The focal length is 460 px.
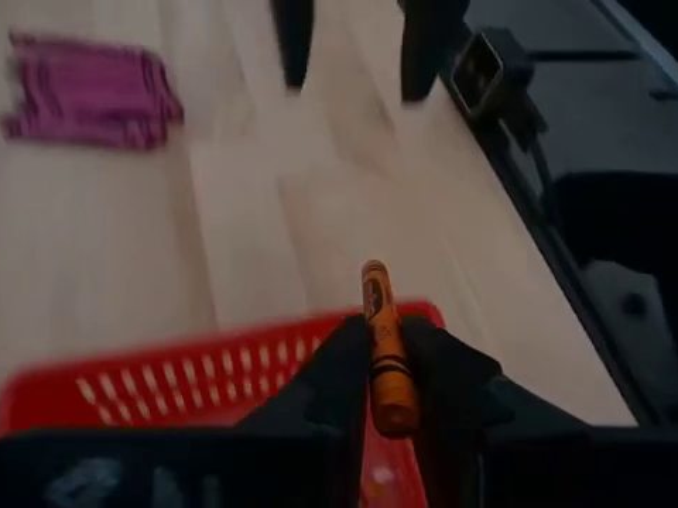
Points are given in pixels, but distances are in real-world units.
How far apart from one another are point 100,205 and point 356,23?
254mm

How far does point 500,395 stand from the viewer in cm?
6.5

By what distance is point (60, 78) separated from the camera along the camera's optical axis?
0.285 meters

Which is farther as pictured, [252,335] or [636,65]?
[636,65]

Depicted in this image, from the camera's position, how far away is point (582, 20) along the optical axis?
218.7 cm

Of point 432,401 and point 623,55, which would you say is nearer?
point 432,401

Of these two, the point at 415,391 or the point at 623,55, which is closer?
the point at 415,391

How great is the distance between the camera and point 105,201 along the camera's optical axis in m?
0.253

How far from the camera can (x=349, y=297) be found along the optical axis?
0.810ft

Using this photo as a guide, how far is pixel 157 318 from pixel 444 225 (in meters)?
0.172

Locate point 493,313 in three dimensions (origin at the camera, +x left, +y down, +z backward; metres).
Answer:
(-0.087, 0.034, -0.256)

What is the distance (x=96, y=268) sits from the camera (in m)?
0.232

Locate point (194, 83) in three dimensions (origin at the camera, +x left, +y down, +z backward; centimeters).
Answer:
(9.8, -11.5, -31.1)

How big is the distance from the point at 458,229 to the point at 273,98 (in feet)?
0.506

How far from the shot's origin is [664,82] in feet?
6.634

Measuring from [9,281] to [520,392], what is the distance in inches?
9.50

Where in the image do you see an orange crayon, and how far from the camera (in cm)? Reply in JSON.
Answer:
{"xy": [382, 350], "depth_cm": 9.1}

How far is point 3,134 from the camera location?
0.263m
